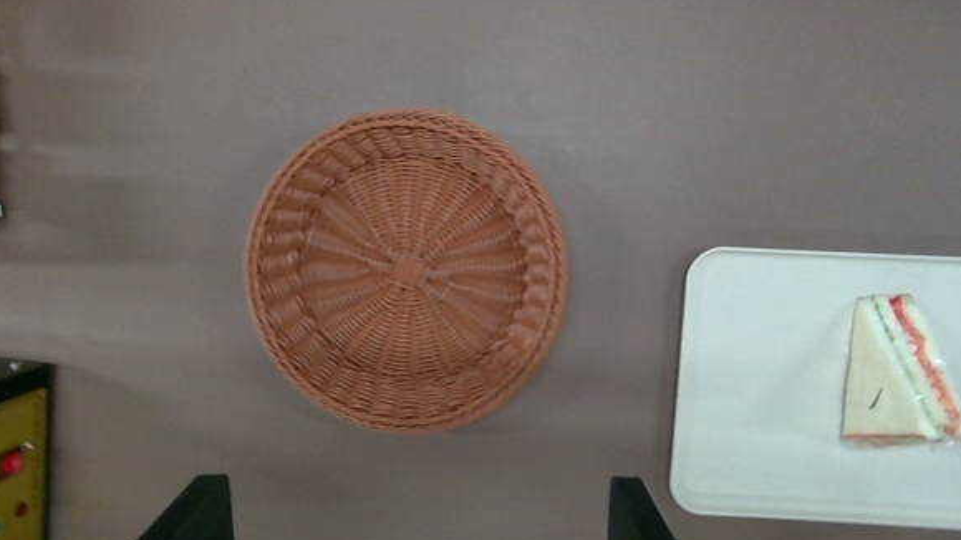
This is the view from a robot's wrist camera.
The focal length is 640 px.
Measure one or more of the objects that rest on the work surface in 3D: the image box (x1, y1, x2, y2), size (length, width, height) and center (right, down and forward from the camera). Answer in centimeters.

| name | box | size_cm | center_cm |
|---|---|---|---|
| brown wicker basket | [247, 111, 567, 431] | [28.4, 28.1, 5.7] | [-6.6, 0.2, 60.3] |

